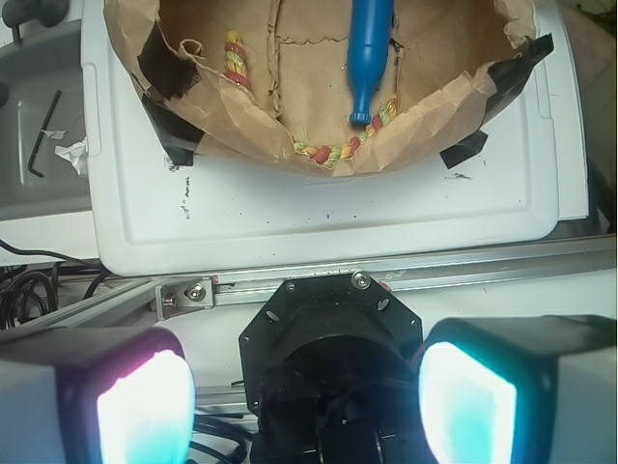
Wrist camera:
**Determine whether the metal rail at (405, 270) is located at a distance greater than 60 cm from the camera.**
no

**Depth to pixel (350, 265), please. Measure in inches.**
10.4

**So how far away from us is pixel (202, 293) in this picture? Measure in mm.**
270

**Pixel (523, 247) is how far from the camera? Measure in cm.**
26.1

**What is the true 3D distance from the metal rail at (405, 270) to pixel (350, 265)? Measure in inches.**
1.8

